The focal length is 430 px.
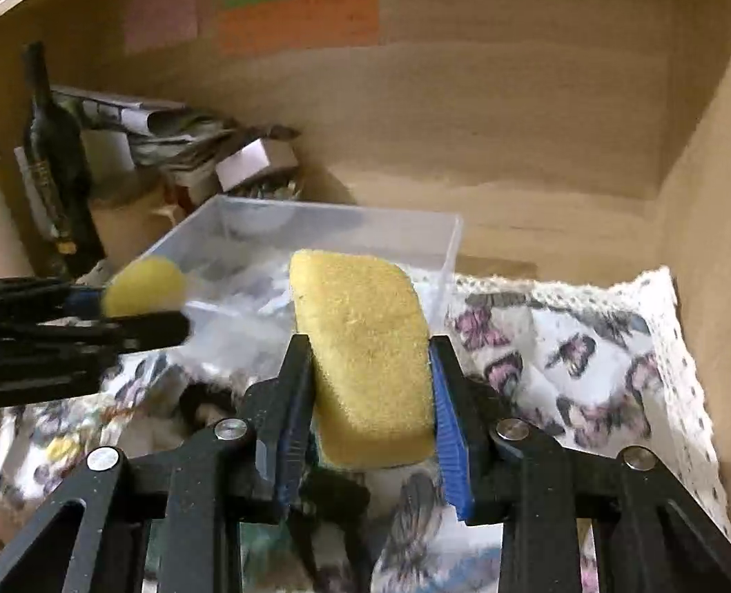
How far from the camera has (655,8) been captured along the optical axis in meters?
0.269

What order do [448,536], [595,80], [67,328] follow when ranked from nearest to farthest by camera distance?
[67,328] < [448,536] < [595,80]

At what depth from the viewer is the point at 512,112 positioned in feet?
1.291

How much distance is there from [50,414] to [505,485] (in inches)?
14.63

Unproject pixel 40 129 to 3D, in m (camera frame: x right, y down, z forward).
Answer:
(-0.348, -0.164, 0.329)

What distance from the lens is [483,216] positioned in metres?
0.476

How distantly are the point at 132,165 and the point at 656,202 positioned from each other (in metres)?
0.593

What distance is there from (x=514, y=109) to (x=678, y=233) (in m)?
0.211

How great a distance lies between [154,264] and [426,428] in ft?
0.573

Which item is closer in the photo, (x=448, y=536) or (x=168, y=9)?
(x=448, y=536)

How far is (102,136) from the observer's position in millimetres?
412

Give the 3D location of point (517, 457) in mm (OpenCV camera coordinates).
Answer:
(27, 30, 71)

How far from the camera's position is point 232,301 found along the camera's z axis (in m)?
0.401

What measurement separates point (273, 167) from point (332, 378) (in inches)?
15.49

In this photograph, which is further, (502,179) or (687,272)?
(502,179)

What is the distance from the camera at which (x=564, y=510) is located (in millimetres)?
56

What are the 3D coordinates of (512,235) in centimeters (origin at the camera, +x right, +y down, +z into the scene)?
(17.2, -6.9, 47.6)

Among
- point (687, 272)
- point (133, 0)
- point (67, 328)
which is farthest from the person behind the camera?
point (133, 0)

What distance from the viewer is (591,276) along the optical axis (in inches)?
15.21

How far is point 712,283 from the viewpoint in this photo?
25.1cm

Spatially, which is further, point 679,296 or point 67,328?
point 679,296

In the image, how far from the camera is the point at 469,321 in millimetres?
352

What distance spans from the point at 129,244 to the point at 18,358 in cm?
30.3
